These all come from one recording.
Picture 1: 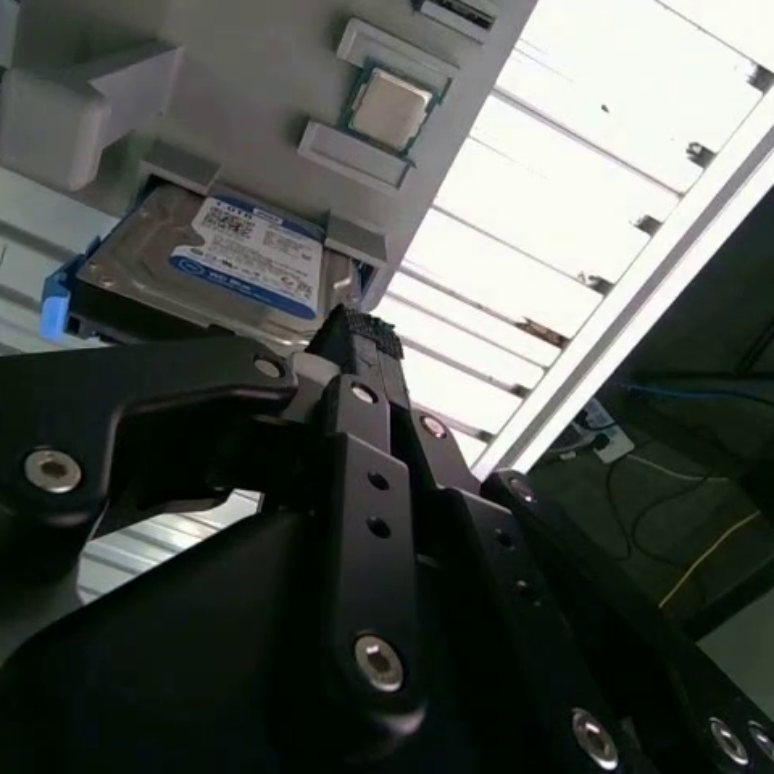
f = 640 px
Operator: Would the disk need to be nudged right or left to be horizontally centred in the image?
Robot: Right
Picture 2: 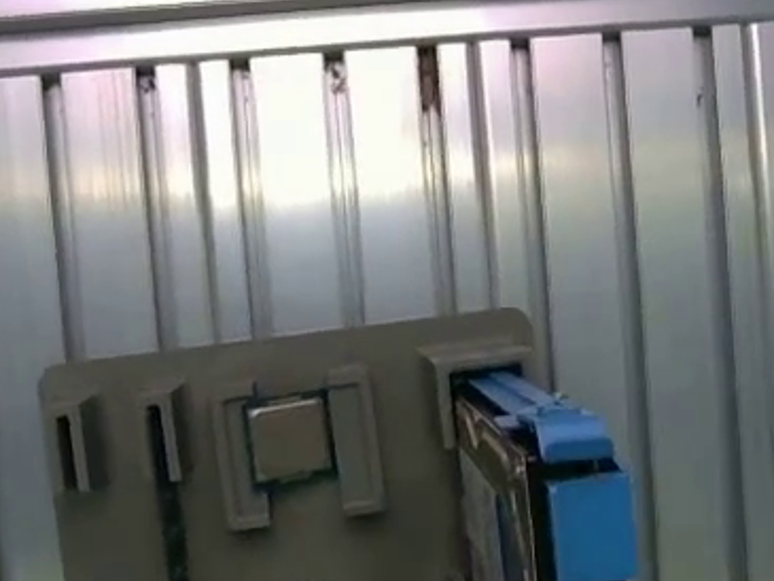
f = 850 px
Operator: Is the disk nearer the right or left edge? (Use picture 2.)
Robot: Right
